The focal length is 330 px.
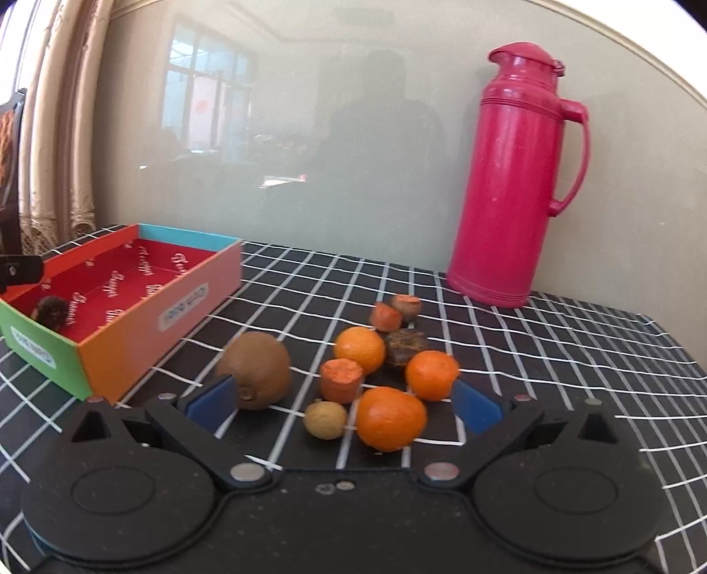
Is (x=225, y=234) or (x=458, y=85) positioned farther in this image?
(x=225, y=234)

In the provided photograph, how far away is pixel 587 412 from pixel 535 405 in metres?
0.016

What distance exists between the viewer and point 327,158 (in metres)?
0.499

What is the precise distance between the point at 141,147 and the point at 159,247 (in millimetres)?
355

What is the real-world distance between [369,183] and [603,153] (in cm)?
42.8

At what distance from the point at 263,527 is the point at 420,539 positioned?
0.081 ft

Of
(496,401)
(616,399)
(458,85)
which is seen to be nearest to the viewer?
(496,401)

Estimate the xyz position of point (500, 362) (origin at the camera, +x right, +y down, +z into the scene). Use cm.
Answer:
(15.0, 6.0, 29.2)

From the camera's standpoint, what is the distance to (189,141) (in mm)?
519

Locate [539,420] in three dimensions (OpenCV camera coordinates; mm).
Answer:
(53, 33, 74)

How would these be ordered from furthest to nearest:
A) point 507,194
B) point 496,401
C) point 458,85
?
point 458,85, point 507,194, point 496,401

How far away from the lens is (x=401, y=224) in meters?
0.521

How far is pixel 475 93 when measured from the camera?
414 millimetres

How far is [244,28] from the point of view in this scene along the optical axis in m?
0.418

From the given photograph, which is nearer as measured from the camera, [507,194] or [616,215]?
[507,194]

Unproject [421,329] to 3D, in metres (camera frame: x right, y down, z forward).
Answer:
(0.078, 0.030, 0.334)

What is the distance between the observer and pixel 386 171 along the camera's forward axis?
1.613 feet

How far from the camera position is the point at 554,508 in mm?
40

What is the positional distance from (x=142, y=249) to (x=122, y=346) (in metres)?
0.249

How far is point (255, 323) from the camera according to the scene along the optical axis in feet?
1.002

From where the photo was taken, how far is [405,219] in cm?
51.7

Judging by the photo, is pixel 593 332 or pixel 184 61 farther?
pixel 184 61

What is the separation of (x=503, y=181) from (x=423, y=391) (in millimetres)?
300
